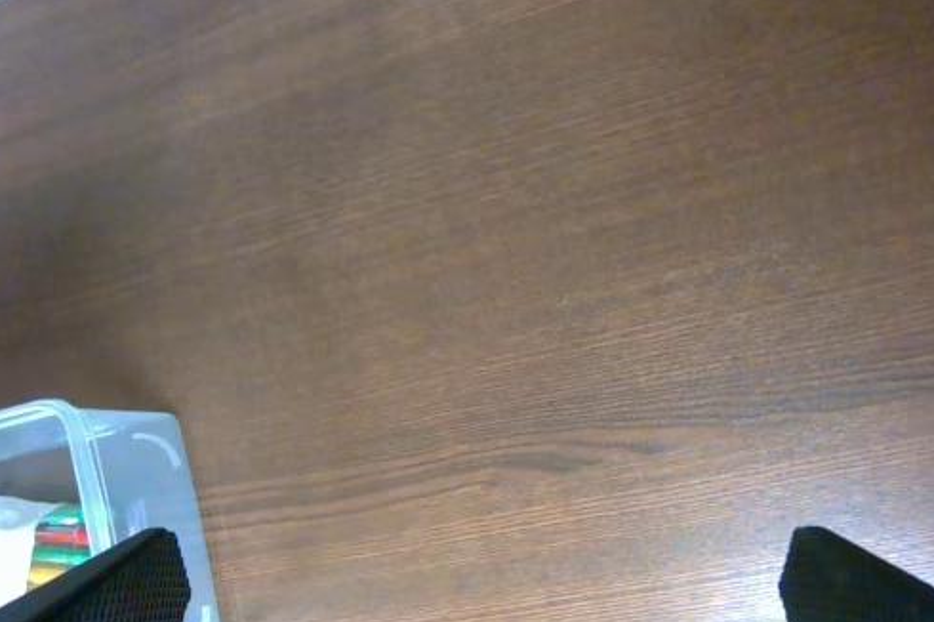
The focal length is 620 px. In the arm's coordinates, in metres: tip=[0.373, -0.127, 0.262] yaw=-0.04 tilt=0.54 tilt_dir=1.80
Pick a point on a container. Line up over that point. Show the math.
Container: pixel (46, 458)
Where the gripper would land: (550, 437)
Offset right in the image ≈ -0.337 m
Offset up in the image ≈ -0.023 m
Image right, in the arm's axes = (cos(yaw), sin(yaw)) = (cos(-0.04), sin(-0.04)) = (0.999, -0.040)
Image up, in the arm's axes = (-sin(yaw), cos(yaw)) = (0.040, 0.999)
Move = offset right × image right + offset up × image up = -0.337 × (0.999, -0.040) + (-0.023) × (0.040, 0.999) = (-0.338, -0.009) m
Target = tip + move = (0.373, -0.127) + (-0.338, -0.009) = (0.035, -0.136) m
Length of the move = √((-0.338)² + (-0.009)²) = 0.338 m
Lined up already (within 0.02 m)? 0.338 ≥ 0.02, so no
